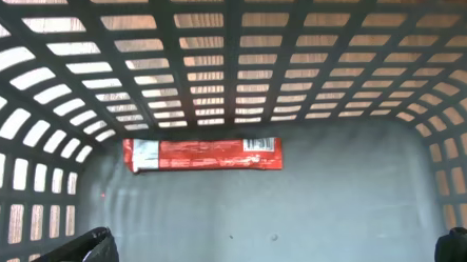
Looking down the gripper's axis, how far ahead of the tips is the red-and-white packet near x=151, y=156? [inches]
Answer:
8.4 inches
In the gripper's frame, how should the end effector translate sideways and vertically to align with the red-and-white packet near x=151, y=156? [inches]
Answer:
5.0 inches to the left, then 3.9 inches down
